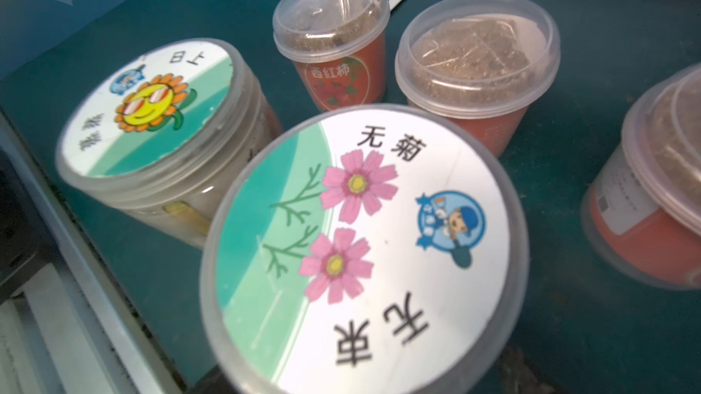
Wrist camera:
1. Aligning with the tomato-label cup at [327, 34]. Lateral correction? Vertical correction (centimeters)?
2.9 centimeters left, 11.2 centimeters up
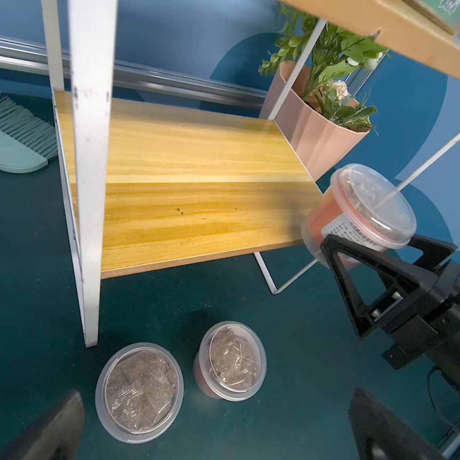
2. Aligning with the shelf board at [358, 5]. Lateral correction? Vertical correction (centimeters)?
5.4 centimeters right, 11.7 centimeters up
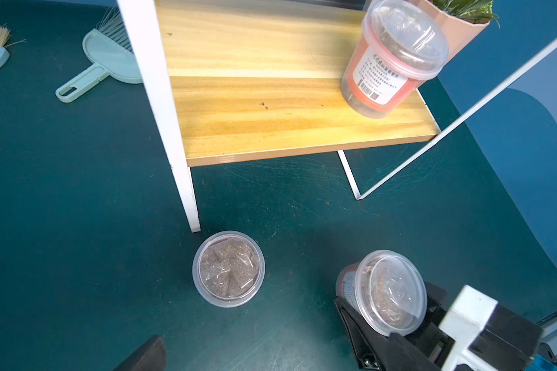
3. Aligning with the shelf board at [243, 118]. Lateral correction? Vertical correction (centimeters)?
2.8 centimeters left, 6.8 centimeters up
